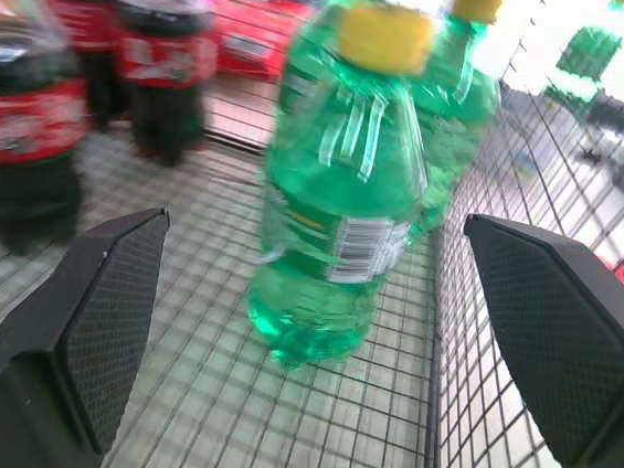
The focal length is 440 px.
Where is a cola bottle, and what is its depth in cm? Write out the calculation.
Position in the image: (167, 45)
Edges: (121, 54), (215, 47)
Apparent span = sqrt((215 - 121)^2 + (54 - 47)^2) = 94 px
Actual span ≈ 6.4 cm
Distance from the camera = focal length * actual span / apparent span = 440 * 6.4 / 94 = 30.0 cm
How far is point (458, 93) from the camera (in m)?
0.243
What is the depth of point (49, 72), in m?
0.211
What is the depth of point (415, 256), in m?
0.319
